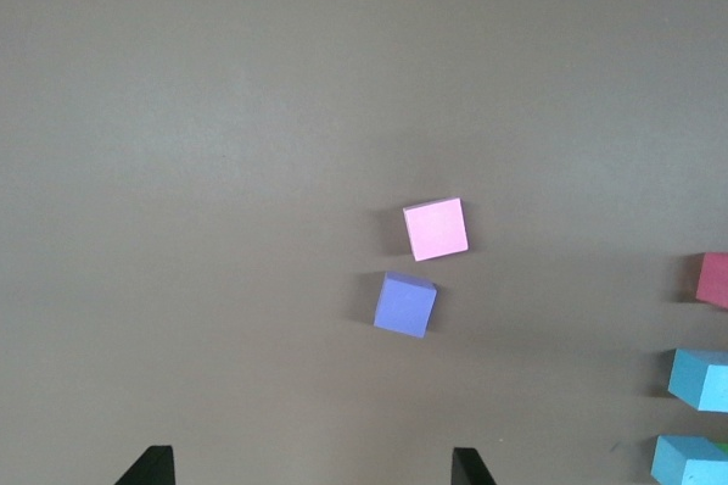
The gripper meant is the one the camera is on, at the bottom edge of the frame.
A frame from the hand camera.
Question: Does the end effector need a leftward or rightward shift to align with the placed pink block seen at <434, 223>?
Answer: I'm going with right.

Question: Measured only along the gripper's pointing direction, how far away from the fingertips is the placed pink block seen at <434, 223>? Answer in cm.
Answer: Around 38.5 centimeters forward.

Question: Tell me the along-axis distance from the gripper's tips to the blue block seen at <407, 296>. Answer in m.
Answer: 0.399 meters from the fingertips.

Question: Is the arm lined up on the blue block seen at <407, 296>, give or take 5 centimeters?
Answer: no

